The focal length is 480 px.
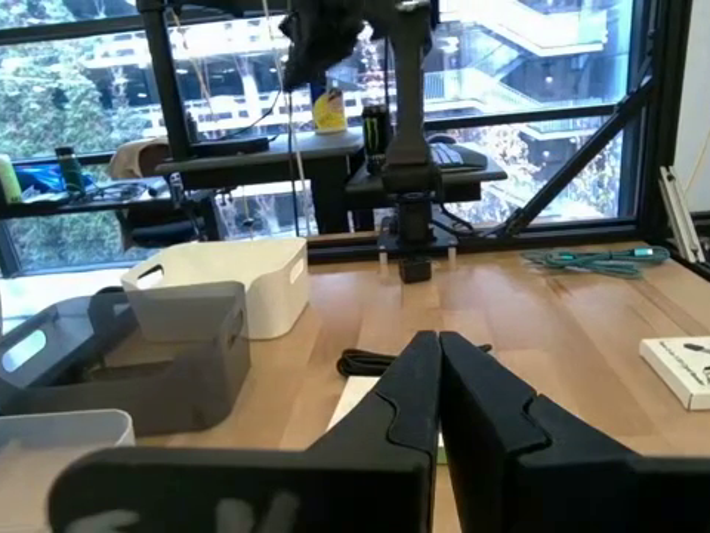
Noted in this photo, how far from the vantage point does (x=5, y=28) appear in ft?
9.61

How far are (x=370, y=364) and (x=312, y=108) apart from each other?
109.1cm

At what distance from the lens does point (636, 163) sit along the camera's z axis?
69.5 cm

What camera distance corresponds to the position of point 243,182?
1.12 m

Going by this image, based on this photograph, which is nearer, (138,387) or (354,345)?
(138,387)

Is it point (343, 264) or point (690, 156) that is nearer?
point (343, 264)

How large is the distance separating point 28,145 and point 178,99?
2.61m

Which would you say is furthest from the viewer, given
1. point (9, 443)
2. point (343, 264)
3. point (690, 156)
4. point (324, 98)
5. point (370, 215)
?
point (690, 156)

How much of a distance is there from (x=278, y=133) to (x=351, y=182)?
350 mm

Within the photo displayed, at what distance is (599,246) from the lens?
713 mm

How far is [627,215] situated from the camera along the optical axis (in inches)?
29.64

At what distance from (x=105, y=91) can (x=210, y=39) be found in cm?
75.2

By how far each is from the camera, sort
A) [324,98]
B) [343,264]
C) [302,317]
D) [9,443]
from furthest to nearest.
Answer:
1. [324,98]
2. [343,264]
3. [302,317]
4. [9,443]

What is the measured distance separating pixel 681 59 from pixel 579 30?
2.50 m

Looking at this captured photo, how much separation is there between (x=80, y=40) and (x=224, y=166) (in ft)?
8.31

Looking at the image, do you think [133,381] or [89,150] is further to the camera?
[89,150]

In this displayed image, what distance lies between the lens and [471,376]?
0.08 meters

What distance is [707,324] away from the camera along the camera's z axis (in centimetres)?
46.1

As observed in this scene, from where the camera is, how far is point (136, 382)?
36.6cm

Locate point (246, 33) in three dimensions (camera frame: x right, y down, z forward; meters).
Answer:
(-0.628, -1.353, 2.822)

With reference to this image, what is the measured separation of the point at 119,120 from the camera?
3065 mm

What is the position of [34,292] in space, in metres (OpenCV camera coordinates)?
(-2.239, 0.183, 3.456)

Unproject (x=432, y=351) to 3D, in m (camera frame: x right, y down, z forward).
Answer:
(0.015, 0.017, 0.093)
